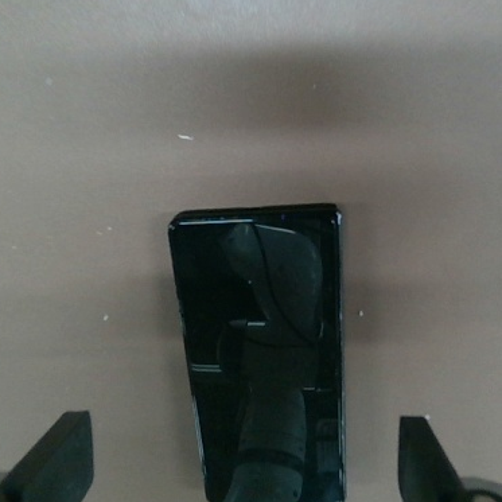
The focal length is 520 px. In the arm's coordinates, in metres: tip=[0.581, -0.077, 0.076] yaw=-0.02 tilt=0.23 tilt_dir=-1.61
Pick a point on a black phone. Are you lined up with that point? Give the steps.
Black phone: pixel (256, 269)
Spot straight below the gripper: (258, 325)
Offset right in the picture ≈ -0.001 m
Offset up in the picture ≈ 0.026 m
Picture right, in the arm's axes = (cos(yaw), sin(yaw)) = (cos(-0.02), sin(-0.02)) = (1.000, -0.020)
Picture up, in the arm's axes = (-sin(yaw), cos(yaw)) = (0.020, 1.000)
Move = offset right × picture right + offset up × picture up = -0.001 × (1.000, -0.020) + 0.026 × (0.020, 1.000) = (0.000, 0.026) m
Target = tip + move = (0.581, -0.077) + (0.000, 0.026) = (0.581, -0.051) m
Distance to move = √(0.000² + 0.026²) = 0.026 m
Lined up (within 0.02 m)? 0.026 ≥ 0.02, so no
